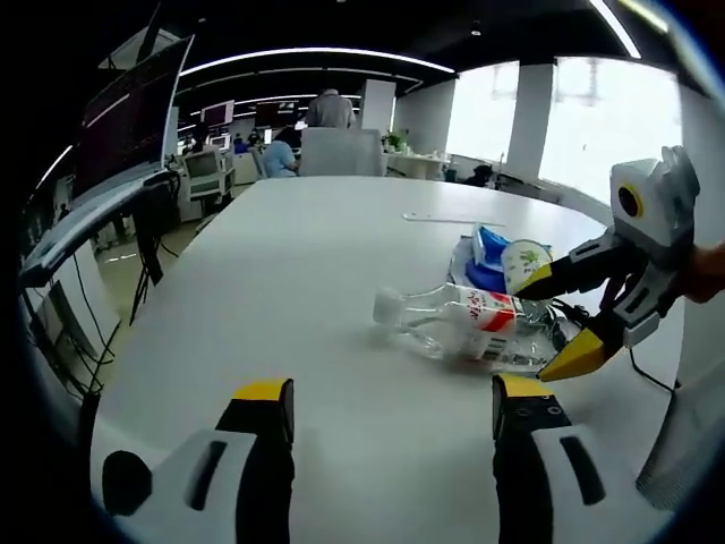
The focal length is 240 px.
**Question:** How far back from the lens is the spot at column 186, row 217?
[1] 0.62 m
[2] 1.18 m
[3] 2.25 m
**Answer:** [3] 2.25 m

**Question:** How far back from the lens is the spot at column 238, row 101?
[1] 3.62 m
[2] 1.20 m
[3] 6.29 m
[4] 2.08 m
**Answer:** [1] 3.62 m

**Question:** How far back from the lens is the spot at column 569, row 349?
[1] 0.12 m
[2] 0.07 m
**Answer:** [1] 0.12 m

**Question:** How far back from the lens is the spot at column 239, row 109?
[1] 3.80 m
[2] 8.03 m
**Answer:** [1] 3.80 m

